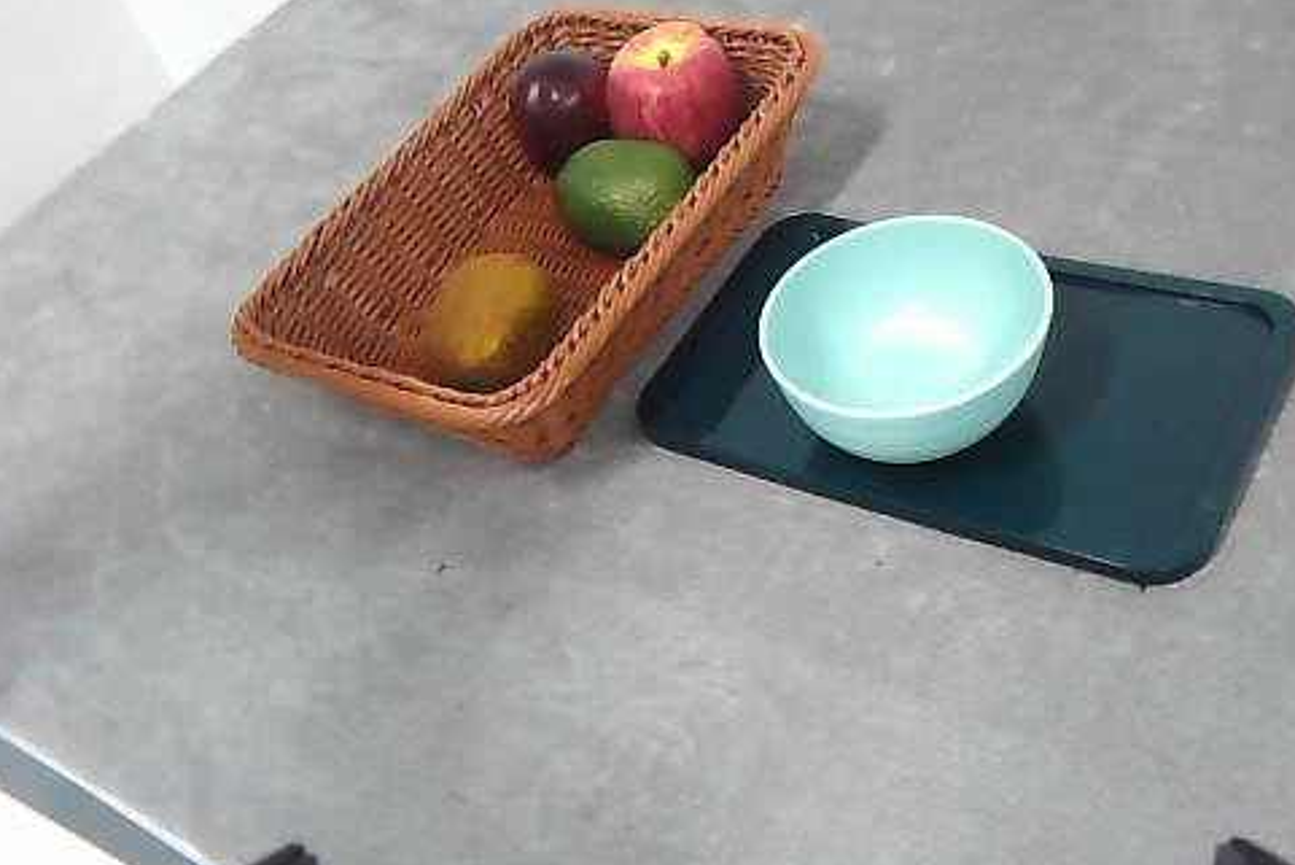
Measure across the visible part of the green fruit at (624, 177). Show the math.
Actual span ≈ 6.1 cm
Edge pixels: (576, 236), (656, 141)
Apparent span = √((656 - 576)² + (236 - 141)²) = 124 px
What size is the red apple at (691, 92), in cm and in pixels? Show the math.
Actual span ≈ 6.9 cm
Edge pixels: (612, 62), (741, 111)
Apparent span = √((741 - 612)² + (111 - 62)²) = 138 px
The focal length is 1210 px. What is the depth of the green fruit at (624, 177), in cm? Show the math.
Distance = focal length × actual span / apparent span = 1210 × 6.1 / 124 = 59.5 cm
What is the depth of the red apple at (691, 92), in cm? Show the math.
Distance = focal length × actual span / apparent span = 1210 × 6.9 / 138 = 60.5 cm
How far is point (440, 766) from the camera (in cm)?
48.0
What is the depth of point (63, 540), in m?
0.608
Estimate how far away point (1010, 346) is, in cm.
50.8
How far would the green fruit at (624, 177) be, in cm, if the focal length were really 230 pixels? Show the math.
Distance = focal length × actual span / apparent span = 230 × 6.1 / 124 = 11.3 cm
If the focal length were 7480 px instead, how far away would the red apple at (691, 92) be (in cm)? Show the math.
Distance = focal length × actual span / apparent span = 7480 × 6.9 / 138 = 374.0 cm
